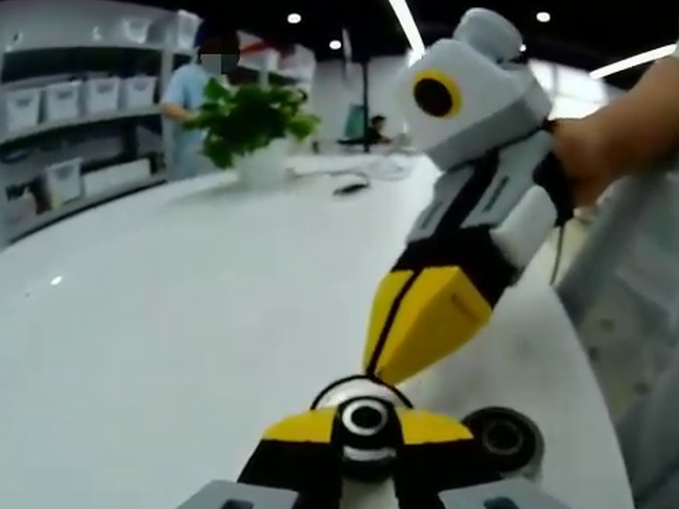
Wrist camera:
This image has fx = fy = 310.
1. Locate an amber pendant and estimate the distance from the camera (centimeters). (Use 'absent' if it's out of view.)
absent
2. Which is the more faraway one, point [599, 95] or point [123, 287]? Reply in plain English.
Point [599, 95] is further.
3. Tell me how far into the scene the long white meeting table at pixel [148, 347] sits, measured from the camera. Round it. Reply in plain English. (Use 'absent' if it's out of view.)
19 cm from the camera.
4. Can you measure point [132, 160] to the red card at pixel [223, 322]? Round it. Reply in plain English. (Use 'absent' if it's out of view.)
absent
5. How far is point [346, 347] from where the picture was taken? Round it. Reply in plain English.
19 cm.
